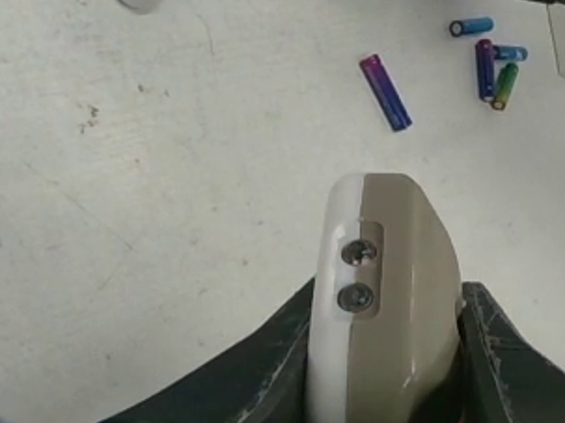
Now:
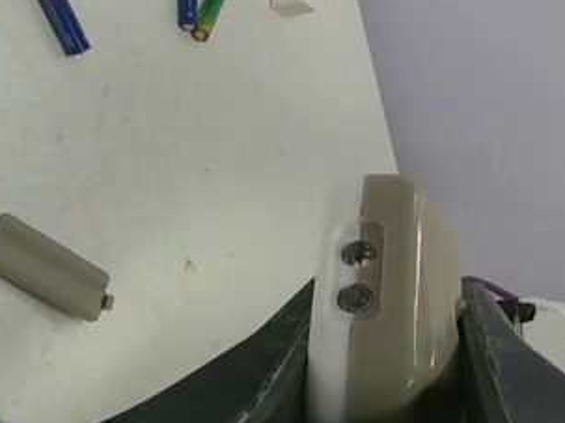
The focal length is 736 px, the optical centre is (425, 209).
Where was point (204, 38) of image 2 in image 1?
[502, 107]
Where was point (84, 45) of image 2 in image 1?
[407, 122]
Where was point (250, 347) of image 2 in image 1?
on the gripper
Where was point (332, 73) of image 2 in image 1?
out of view
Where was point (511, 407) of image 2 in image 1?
on the gripper
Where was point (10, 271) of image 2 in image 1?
hidden
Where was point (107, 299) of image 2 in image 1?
hidden
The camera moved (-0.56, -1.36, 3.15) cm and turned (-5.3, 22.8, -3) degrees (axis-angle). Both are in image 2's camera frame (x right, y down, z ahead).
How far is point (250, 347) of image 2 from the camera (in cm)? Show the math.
In image 1: it moves with the camera, so can't triangulate
Depth by eye ≈ 10.4 cm
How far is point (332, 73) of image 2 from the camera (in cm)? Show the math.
In image 1: out of view, so can't triangulate
Depth by eye ≈ 65.0 cm
